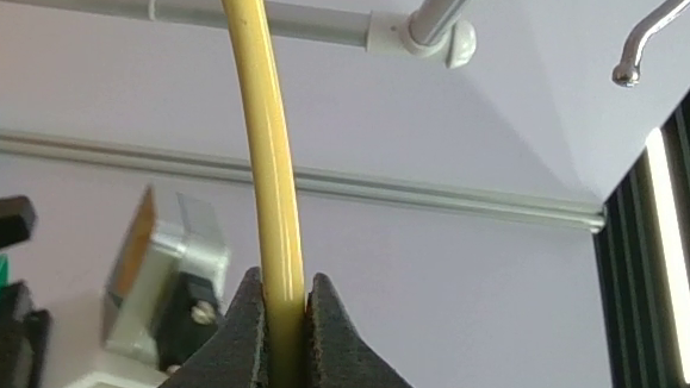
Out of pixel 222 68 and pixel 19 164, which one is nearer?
pixel 222 68

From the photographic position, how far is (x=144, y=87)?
1016 mm

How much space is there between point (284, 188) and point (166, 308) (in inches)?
3.77

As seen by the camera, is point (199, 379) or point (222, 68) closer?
point (199, 379)

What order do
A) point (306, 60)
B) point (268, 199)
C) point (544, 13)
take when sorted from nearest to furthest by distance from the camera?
point (268, 199)
point (544, 13)
point (306, 60)

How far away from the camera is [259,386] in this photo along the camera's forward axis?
9.1 centimetres

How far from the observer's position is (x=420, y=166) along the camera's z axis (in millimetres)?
1124

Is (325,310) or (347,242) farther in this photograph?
(347,242)

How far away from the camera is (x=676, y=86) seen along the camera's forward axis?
942mm

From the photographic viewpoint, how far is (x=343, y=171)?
1.147 m

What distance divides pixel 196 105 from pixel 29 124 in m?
0.272

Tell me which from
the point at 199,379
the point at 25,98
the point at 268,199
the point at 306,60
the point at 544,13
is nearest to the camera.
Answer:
the point at 199,379

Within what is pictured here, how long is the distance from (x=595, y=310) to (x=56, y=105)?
0.810 meters

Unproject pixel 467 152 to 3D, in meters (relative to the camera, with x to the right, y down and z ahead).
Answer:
(0.168, -0.057, 1.087)

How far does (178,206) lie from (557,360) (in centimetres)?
93.7

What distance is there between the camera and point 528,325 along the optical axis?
3.572ft

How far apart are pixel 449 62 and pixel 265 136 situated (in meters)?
0.360

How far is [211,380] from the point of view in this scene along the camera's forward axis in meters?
0.091

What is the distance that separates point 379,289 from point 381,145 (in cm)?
20.2

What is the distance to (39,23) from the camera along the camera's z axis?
92.0 centimetres

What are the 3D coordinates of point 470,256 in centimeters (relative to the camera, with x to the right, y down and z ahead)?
(17.8, 9.0, 113.1)

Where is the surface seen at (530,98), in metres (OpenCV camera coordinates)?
(0.229, -0.120, 0.978)

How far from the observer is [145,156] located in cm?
112.7
